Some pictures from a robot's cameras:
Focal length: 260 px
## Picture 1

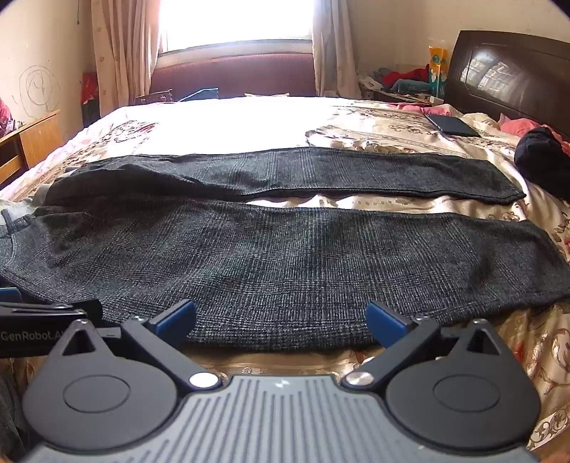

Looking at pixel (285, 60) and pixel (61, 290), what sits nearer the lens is pixel (61, 290).
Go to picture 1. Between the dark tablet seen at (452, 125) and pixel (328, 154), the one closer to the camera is pixel (328, 154).
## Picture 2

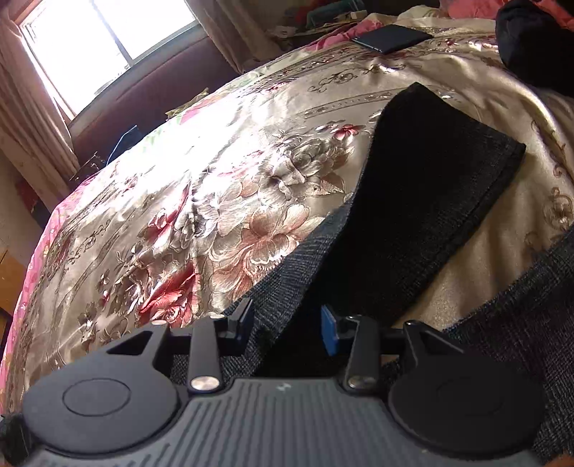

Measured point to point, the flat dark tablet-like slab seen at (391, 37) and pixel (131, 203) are 80.3 cm apart.
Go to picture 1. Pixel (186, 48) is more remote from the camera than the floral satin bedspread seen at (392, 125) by 113.5 cm.
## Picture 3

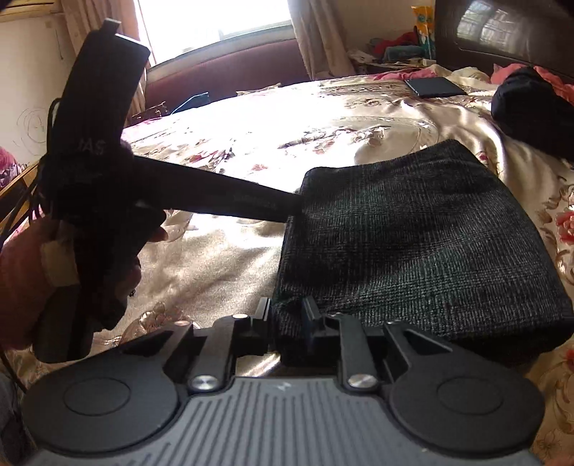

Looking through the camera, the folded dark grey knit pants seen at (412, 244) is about 17.3 cm away.
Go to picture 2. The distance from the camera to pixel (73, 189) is 153.5 cm.
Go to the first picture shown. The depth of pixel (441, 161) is 43.9 cm.
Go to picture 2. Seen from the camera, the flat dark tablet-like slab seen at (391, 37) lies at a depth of 55.0 cm.
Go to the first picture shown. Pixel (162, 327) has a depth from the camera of 9.0 cm.
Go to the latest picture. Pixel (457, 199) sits 19.6 cm from the camera.
